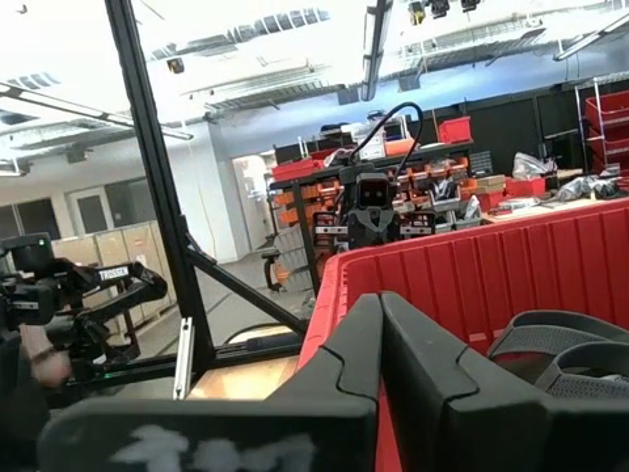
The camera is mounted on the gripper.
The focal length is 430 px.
Input: As seen in the photo, which lies farther from the camera: pixel (125, 28) or pixel (295, 108)? Tell me briefly.
Output: That's pixel (295, 108).
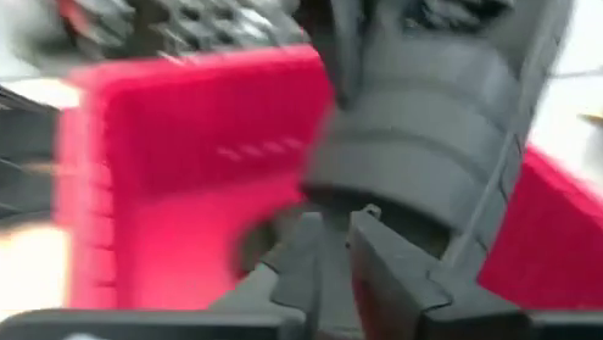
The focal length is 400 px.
Input: As seen in the photo, which lies farther from the camera: pixel (280, 165) or pixel (596, 288)? Tell me briefly.
Output: That's pixel (280, 165).
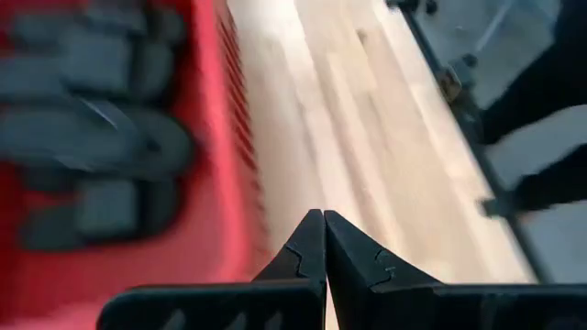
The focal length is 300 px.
Input: As seen in the photo, which lies farther from the camera: pixel (488, 247) or pixel (321, 222)? Tell me briefly.
Output: That's pixel (488, 247).
